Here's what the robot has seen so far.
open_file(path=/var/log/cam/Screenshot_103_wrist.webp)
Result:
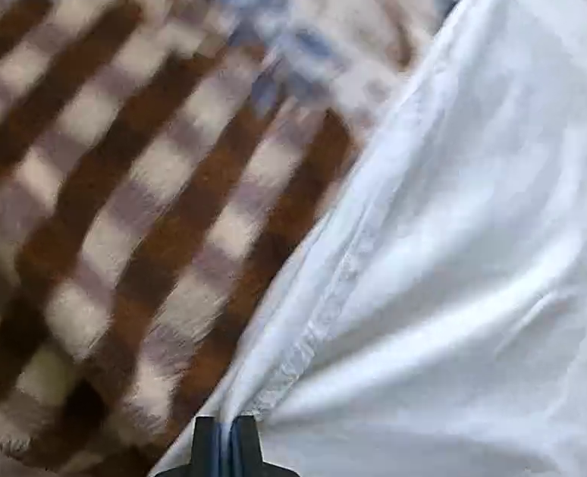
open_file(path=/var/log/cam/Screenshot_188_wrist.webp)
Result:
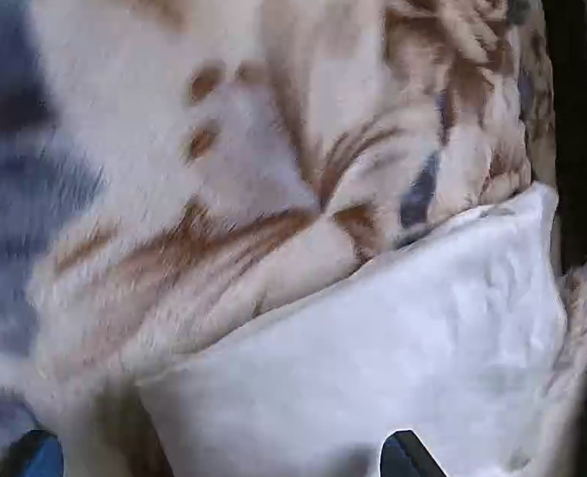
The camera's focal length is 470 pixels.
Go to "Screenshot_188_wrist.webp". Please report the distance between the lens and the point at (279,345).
11.6 cm
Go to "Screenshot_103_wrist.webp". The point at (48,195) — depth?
10.4 cm
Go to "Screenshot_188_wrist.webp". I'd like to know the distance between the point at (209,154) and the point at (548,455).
62.4 cm
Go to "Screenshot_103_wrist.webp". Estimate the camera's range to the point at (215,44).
14.8 cm
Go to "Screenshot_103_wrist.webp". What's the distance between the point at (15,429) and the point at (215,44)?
13.6 cm
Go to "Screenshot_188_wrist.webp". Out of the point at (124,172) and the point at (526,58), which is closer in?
the point at (124,172)
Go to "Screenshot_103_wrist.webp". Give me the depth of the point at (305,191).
15.1 cm
